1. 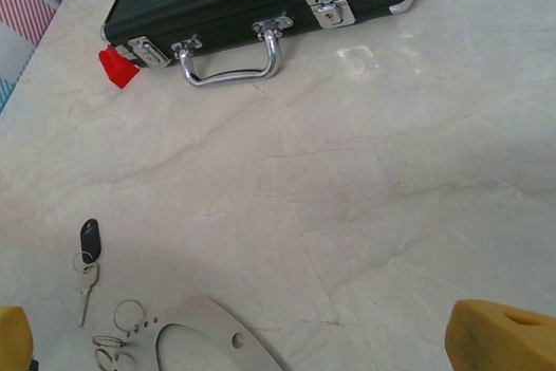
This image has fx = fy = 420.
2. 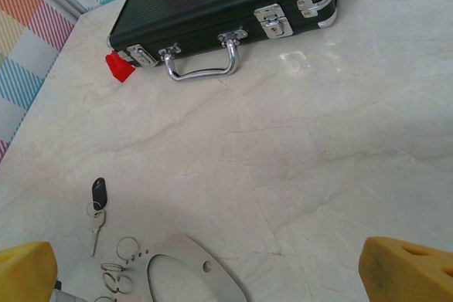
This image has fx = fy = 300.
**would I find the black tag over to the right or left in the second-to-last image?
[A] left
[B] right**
A

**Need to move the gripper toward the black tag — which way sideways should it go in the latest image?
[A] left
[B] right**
A

